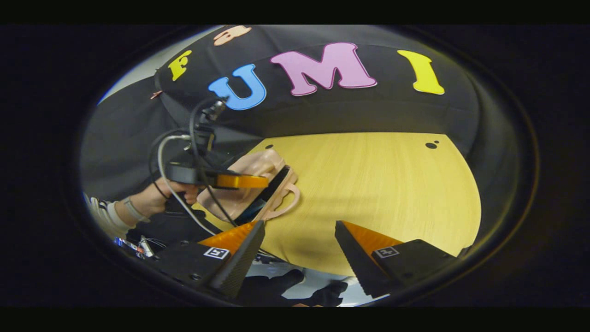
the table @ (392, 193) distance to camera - 32.8 centimeters
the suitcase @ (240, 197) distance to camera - 31.7 centimeters
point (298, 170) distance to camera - 55.9 centimeters
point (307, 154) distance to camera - 62.2 centimeters
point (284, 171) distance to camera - 47.9 centimeters
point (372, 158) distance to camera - 46.5 centimeters
